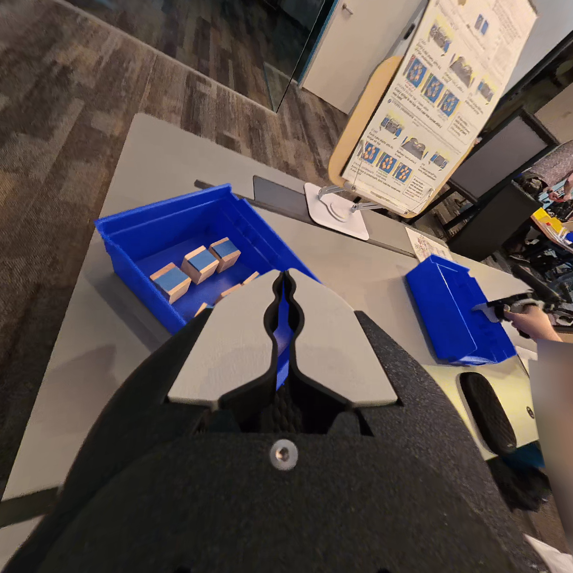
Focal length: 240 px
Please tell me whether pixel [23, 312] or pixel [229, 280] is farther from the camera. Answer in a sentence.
Measured from the camera, the farther of pixel [23, 312] and pixel [229, 280] is pixel [23, 312].

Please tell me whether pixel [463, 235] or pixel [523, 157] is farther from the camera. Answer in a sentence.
Measured from the camera, the farther of pixel [463, 235] and pixel [523, 157] is pixel [463, 235].

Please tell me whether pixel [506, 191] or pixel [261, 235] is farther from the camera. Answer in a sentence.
Measured from the camera, the farther of pixel [506, 191] and pixel [261, 235] is pixel [506, 191].

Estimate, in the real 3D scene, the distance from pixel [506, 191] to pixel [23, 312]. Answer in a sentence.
From pixel [506, 191] to pixel [23, 312] it is 214.5 centimeters.

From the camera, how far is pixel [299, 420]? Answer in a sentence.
The image puts pixel [299, 420] at a depth of 35.7 centimeters.

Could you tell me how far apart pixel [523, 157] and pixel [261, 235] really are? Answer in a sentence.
The actual distance between pixel [523, 157] and pixel [261, 235] is close to 120.6 centimeters.

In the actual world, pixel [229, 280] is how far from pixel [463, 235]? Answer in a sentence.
Between pixel [229, 280] and pixel [463, 235], the distance is 146.5 centimeters.

